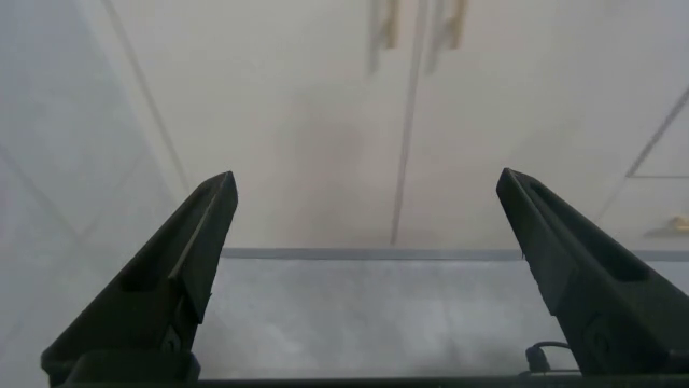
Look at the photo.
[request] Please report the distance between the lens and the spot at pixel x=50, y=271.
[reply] 40.3 centimetres
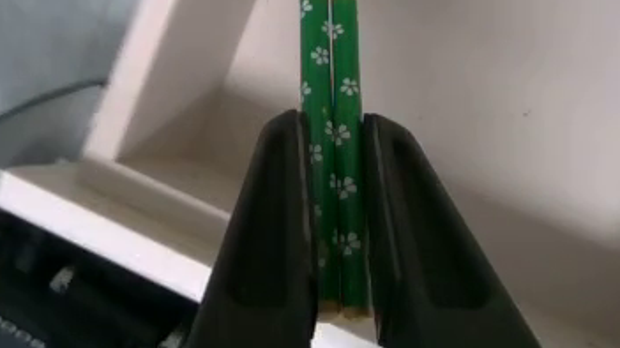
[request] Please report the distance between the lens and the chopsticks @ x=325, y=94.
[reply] 14.1 centimetres
